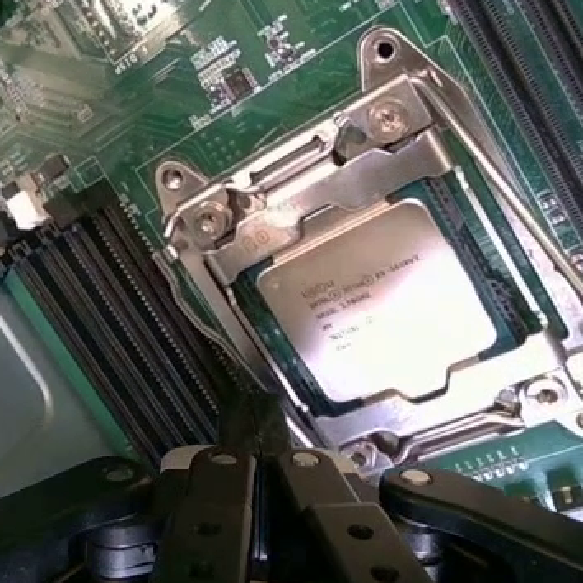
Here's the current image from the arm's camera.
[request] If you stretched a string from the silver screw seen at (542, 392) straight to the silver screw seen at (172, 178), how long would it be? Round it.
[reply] 0.10 meters.
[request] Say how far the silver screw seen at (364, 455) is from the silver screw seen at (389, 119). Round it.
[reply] 0.08 meters.
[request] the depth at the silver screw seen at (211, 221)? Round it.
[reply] 0.16 meters.
